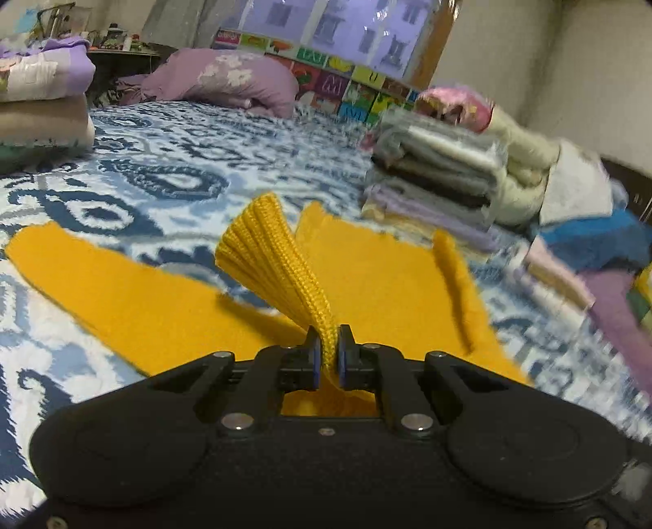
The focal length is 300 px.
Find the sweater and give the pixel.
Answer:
[276,261]

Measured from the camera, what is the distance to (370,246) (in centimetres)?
38.7

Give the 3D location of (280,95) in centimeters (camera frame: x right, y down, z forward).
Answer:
(-19.8, -70.7, 114.2)

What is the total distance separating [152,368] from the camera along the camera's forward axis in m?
0.149

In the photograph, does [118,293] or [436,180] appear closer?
[118,293]

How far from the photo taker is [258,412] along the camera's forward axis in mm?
63

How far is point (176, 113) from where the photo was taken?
80.8 centimetres

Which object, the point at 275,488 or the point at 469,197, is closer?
the point at 275,488

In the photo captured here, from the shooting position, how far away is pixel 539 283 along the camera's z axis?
466mm

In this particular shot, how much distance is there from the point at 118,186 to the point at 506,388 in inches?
16.68

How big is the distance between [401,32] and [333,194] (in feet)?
5.330

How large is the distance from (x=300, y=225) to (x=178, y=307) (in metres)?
0.194

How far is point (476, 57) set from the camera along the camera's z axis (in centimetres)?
143.6

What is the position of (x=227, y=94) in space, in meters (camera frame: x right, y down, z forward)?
(-0.410, -0.687, 1.056)

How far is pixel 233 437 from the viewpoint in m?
0.056

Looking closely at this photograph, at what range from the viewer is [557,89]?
1.281m

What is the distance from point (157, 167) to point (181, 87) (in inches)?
35.64
